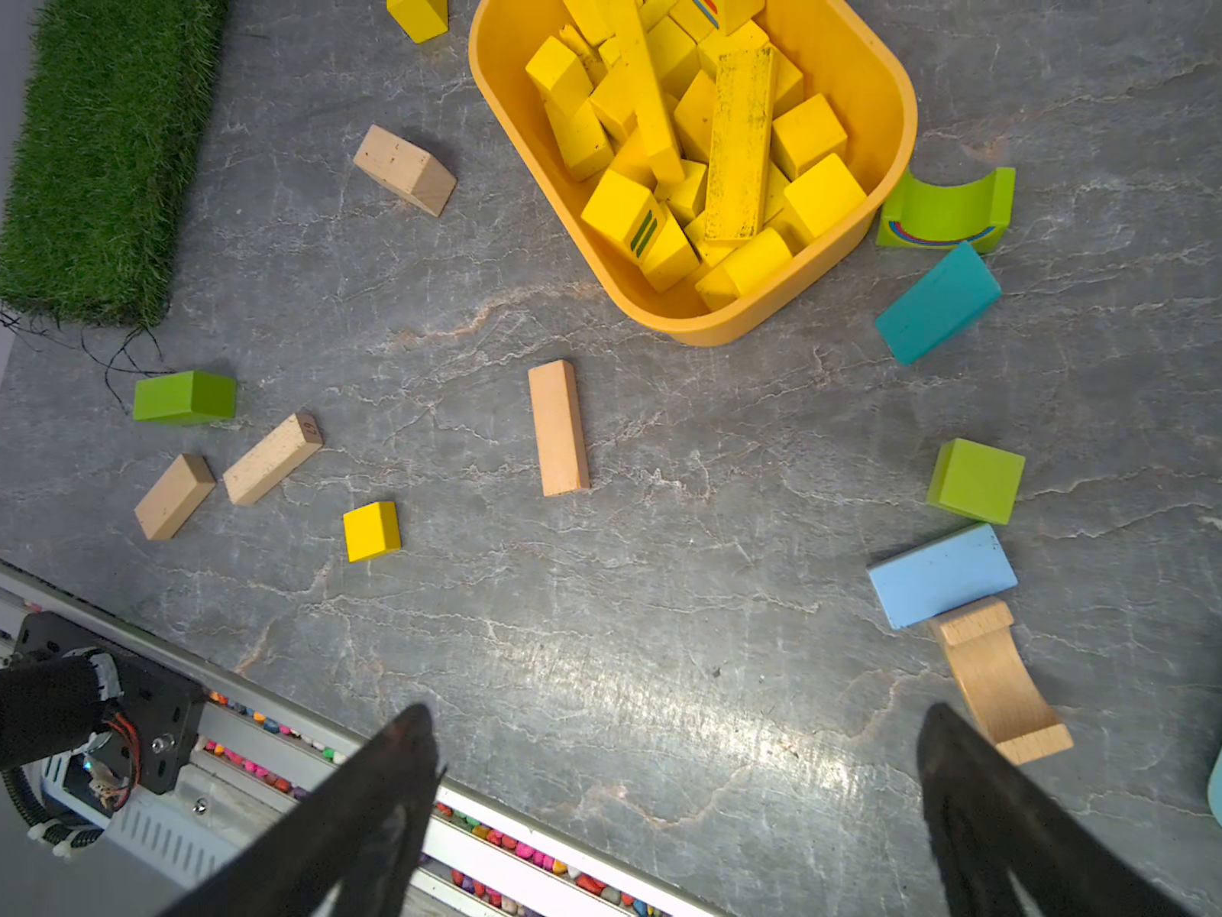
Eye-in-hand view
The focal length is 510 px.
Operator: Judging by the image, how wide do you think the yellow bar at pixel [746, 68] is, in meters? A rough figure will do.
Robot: 0.03m, roughly.
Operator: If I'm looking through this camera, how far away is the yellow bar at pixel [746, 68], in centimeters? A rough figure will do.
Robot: 28cm, roughly.
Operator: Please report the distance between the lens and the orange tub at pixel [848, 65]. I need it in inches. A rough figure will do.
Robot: Looks like 10in.
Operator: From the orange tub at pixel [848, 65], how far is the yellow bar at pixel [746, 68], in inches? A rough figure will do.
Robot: Somewhere around 2in.
